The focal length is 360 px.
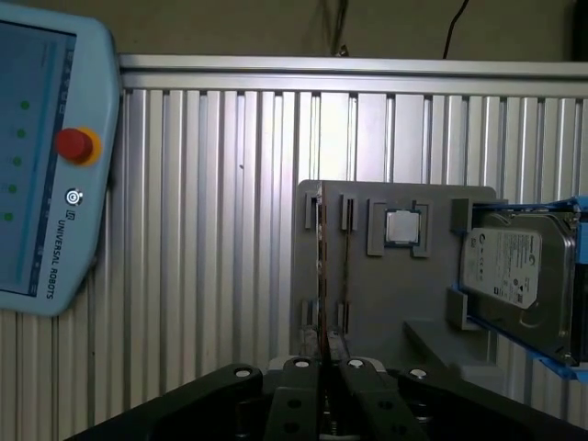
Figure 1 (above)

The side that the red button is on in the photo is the left.
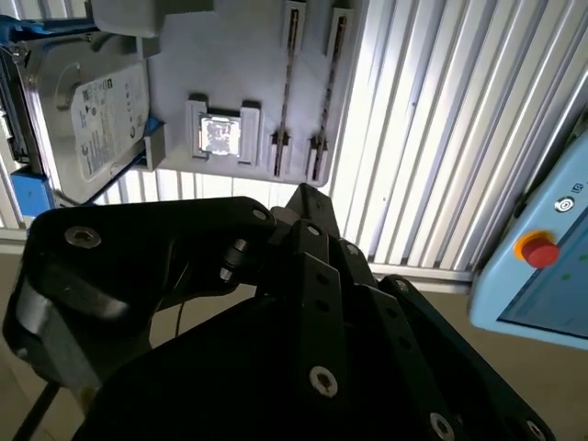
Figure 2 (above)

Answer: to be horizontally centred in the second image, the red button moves left.
